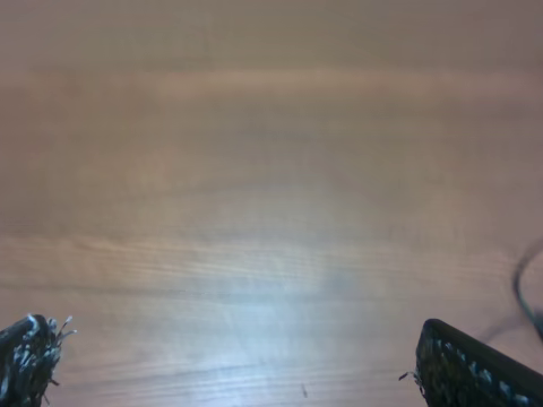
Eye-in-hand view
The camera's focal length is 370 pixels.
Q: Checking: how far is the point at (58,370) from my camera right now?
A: about 46.9 cm
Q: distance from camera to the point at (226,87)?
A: about 70.5 cm
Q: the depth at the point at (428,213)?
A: about 59.2 cm
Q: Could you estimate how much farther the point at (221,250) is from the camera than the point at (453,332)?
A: about 46.7 cm
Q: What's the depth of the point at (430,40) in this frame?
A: about 68.8 cm
